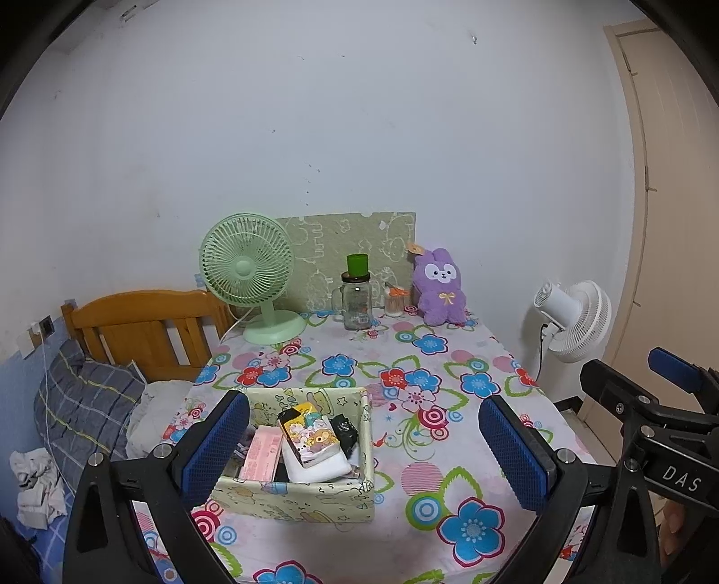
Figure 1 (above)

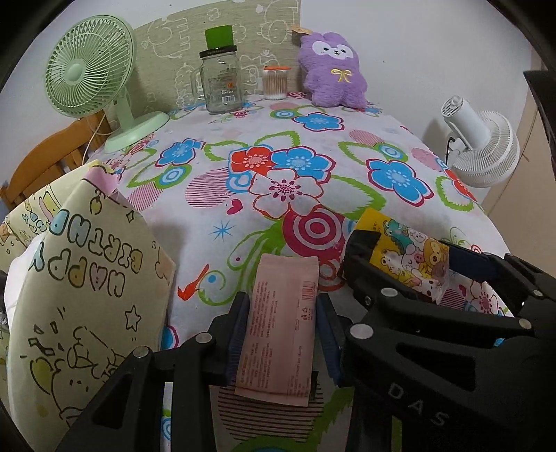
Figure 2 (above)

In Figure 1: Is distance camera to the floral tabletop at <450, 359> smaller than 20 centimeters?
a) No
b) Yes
a)

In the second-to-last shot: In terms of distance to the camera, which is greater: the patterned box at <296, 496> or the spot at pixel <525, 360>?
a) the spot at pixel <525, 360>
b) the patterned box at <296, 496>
a)

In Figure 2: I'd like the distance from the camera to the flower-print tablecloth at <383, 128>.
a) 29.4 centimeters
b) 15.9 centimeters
a)

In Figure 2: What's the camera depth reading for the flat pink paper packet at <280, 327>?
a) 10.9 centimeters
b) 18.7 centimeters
a)

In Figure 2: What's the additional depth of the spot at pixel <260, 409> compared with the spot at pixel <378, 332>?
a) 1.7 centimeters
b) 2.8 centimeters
b)

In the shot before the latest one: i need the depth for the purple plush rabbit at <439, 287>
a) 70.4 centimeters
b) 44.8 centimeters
a)

